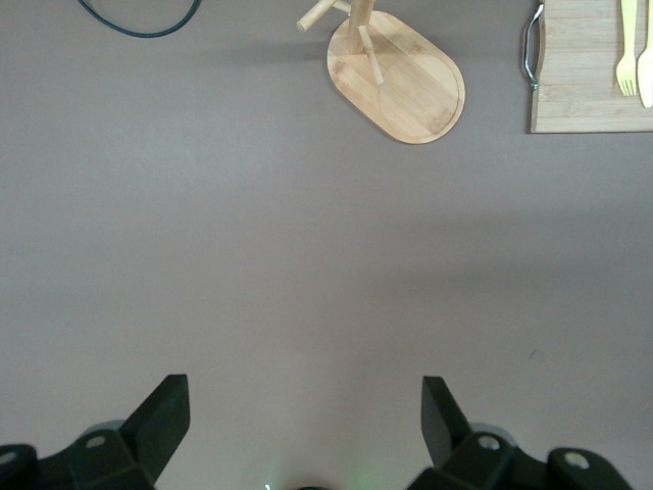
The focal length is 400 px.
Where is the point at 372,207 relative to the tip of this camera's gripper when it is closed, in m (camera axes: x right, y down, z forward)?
(0.078, -0.127, 0.457)

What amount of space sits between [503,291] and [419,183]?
0.740 ft

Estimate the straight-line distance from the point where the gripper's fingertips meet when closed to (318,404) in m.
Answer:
0.56

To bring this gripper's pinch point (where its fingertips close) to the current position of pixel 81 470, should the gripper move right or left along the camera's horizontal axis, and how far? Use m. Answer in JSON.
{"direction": "left", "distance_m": 0.050}

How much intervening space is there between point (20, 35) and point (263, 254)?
0.48 m

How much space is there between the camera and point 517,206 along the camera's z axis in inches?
24.38

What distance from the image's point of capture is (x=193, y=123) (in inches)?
23.60

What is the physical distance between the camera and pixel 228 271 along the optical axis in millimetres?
639

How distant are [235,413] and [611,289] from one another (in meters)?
0.67

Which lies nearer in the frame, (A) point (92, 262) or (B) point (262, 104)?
(B) point (262, 104)

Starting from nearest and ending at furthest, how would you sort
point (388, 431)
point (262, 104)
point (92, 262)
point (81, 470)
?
point (81, 470) < point (262, 104) < point (92, 262) < point (388, 431)

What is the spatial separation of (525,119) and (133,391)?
779 millimetres

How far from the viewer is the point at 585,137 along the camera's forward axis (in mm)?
600

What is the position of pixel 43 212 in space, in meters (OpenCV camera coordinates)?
(-0.456, -0.058, 0.623)

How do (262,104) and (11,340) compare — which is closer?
(262,104)

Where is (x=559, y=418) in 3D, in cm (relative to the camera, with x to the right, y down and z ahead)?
(40.0, 29.4, 68.3)

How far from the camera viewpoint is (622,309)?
648 millimetres

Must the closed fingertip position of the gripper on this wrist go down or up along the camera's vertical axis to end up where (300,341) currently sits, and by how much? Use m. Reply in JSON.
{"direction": "down", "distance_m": 0.091}

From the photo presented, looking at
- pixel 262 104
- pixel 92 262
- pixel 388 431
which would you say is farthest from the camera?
pixel 388 431

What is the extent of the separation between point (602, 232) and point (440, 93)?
0.34 m

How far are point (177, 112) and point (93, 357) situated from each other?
43.2 cm

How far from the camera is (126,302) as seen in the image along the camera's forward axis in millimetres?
649

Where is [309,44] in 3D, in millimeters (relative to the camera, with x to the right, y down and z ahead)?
(-30, -302, 580)

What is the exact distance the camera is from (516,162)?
1.993 feet

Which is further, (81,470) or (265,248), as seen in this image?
(265,248)

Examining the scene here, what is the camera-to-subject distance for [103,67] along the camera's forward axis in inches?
23.07

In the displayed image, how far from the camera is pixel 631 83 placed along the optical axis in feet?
1.86
